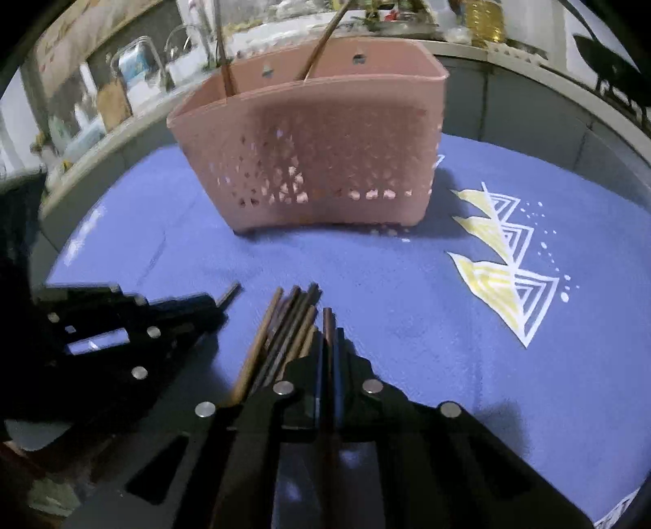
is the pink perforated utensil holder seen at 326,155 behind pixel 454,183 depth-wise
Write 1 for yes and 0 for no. 0
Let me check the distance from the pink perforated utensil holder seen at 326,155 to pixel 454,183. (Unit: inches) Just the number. 5.0
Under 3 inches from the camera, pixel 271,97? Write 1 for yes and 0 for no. 0
